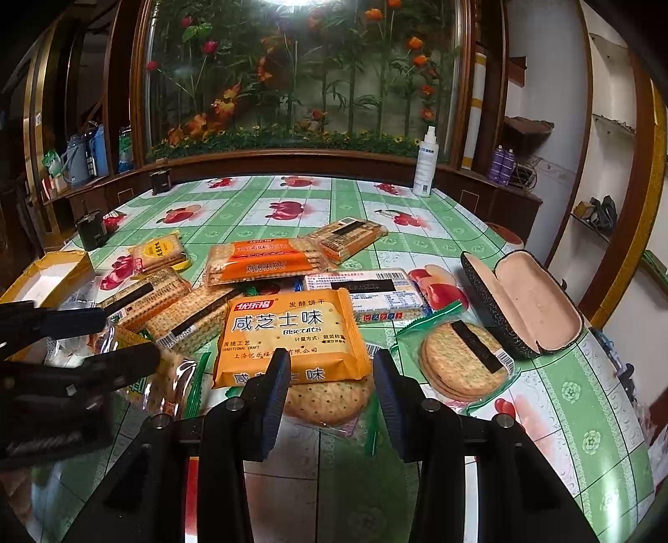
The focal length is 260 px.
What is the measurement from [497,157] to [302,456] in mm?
1547

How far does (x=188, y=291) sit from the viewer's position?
0.216 metres

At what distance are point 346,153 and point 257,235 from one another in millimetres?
1011

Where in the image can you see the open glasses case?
(525, 305)

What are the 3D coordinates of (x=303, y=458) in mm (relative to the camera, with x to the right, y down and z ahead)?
(-16, 100, 126)

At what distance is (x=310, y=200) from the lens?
465 mm

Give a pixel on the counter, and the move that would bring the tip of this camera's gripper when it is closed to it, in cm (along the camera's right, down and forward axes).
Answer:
(418, 208), offset (17.8, -19.8, 35.2)

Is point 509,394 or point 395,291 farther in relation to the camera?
point 395,291

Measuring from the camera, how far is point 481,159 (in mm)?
1174

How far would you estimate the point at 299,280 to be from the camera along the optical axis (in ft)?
0.789

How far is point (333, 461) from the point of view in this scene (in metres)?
0.126

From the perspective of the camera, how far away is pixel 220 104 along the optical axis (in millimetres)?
964

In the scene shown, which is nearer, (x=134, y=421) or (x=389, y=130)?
(x=134, y=421)

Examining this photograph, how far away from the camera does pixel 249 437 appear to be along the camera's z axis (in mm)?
66

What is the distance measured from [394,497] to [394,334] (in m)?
0.133

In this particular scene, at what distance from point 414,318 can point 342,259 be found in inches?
4.10

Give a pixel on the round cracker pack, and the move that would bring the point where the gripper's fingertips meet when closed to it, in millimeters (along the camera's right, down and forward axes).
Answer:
[329, 400], offset (-1, 31, 14)

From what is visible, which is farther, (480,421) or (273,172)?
(273,172)

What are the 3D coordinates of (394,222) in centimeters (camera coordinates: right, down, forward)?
(10.6, -10.7, 40.1)

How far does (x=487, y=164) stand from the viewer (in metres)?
1.135

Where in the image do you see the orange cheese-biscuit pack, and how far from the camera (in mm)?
[287,334], 157 mm
